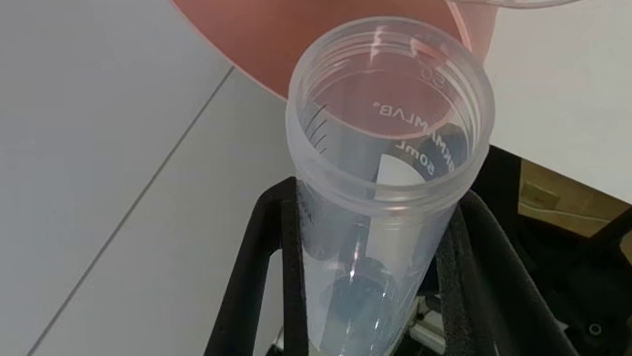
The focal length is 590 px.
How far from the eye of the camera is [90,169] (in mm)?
365

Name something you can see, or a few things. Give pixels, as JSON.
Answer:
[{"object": "clear test tube", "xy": [382, 169]}]

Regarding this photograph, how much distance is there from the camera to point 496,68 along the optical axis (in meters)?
0.309

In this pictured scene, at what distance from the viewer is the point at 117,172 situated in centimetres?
38.8

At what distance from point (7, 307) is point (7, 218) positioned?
0.208ft

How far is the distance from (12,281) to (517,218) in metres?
1.102

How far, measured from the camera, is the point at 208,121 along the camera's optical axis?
45.5cm

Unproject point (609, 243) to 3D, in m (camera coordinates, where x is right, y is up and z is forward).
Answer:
(0.598, -0.134, 1.178)

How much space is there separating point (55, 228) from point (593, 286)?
1120 millimetres

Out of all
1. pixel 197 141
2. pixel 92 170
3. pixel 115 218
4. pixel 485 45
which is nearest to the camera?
pixel 485 45

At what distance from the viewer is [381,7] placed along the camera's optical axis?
278mm

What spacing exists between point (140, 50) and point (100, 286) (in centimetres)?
17.2

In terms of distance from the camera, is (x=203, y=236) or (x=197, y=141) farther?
(x=203, y=236)

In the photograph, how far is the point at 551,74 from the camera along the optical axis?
0.948 ft

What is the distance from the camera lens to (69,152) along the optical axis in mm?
345

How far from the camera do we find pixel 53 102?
32.1cm

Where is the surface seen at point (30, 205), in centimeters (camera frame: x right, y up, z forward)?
(-16.4, -1.6, 33.7)

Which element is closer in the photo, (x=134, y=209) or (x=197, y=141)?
(x=134, y=209)
